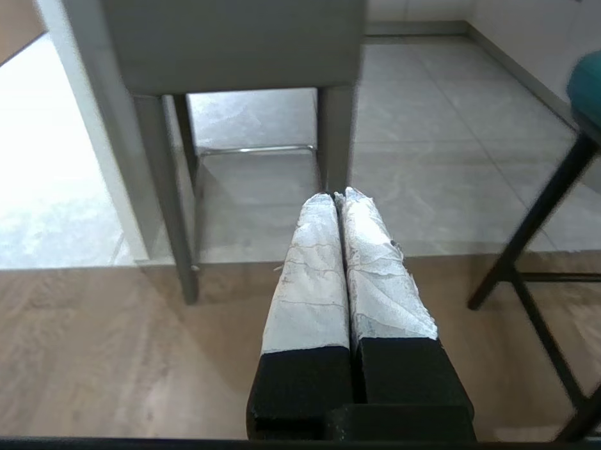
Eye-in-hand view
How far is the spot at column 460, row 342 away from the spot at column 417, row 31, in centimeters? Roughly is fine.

206 cm

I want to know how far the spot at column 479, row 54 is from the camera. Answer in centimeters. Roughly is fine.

221 cm

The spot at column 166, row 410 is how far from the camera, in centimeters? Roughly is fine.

80 cm

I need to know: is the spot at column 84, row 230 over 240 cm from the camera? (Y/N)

N

